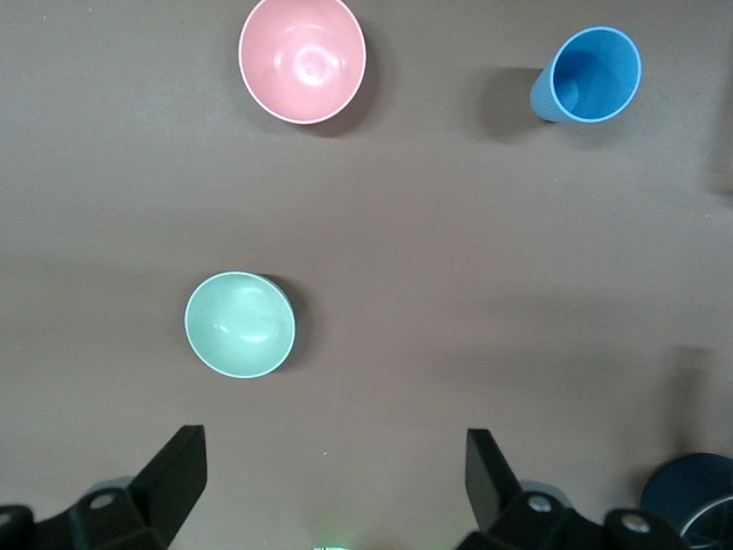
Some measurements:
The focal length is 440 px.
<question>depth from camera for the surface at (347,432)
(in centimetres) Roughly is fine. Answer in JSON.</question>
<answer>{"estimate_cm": 61}</answer>
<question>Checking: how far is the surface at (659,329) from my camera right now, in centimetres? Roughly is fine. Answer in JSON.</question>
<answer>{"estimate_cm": 56}</answer>
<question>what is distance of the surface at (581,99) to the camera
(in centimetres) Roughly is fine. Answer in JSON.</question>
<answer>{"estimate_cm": 50}</answer>
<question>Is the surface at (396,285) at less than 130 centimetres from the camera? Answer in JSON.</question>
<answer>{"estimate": true}</answer>
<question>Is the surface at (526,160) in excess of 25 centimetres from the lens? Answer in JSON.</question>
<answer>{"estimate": true}</answer>
